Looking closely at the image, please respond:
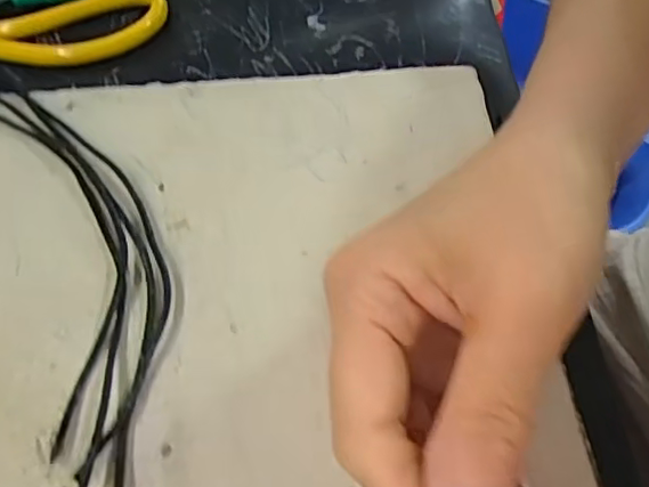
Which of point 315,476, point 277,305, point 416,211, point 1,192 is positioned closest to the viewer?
point 416,211

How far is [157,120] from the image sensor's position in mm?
319

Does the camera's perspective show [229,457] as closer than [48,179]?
Yes

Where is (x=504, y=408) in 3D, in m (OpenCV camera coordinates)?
(0.041, 0.037, 0.152)

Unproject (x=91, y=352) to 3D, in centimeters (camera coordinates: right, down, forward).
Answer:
(-7.9, 3.6, 25.8)

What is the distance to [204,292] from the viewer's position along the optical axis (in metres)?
0.269

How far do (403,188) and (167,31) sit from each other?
0.633 ft

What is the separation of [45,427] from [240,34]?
237 mm

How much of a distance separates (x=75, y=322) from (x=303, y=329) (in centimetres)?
8.1

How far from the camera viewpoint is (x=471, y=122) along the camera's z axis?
0.310 meters

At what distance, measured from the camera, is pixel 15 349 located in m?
0.260

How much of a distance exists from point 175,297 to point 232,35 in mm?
188

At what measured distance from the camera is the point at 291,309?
260 millimetres

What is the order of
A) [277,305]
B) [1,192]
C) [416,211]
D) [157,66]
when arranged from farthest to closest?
[157,66] → [1,192] → [277,305] → [416,211]

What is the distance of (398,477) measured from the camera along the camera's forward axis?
0.159m

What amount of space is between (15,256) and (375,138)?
153 millimetres

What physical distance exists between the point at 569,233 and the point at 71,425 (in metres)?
0.173

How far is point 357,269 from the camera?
6.81 inches

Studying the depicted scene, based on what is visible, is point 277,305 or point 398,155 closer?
point 277,305

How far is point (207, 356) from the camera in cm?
25.3

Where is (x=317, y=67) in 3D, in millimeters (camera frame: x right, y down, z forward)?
(-3, -97, 367)

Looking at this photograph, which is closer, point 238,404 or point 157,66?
point 238,404

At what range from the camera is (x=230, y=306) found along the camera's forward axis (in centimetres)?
26.4
